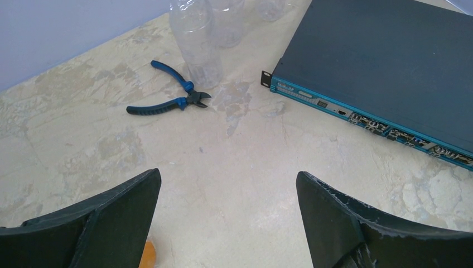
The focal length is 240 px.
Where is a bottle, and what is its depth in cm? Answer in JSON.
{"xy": [191, 15], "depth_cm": 31.4}
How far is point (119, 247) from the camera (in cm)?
9.9
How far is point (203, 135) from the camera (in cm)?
42.5
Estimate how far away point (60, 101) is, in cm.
46.2
